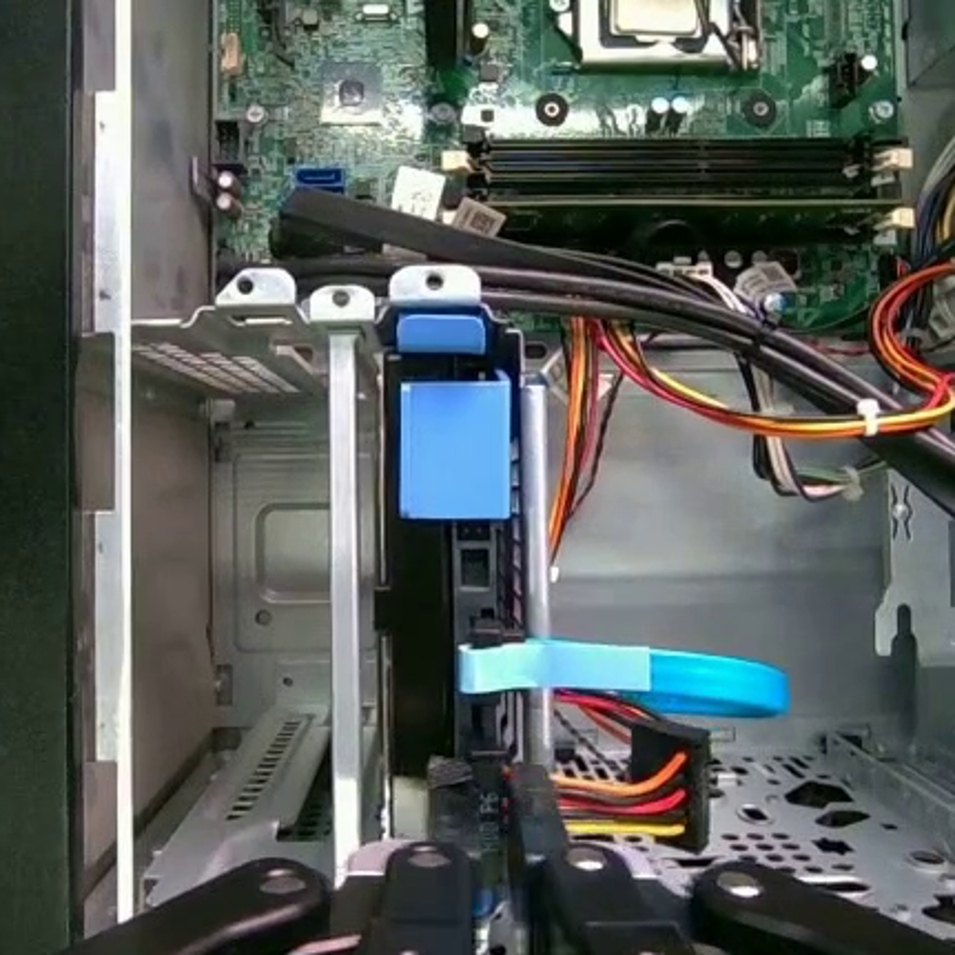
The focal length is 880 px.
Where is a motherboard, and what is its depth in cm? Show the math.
Position in the image: (650, 87)
Edges: (218, 121), (898, 121)
Apparent span = 898 - 218 = 680 px
True span ≈ 24.0 cm
Depth = focal length * true span / apparent span = 880 * 24.0 / 680 = 31.1 cm
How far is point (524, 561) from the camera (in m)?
0.17
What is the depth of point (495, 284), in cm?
23.6
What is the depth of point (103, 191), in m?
0.16
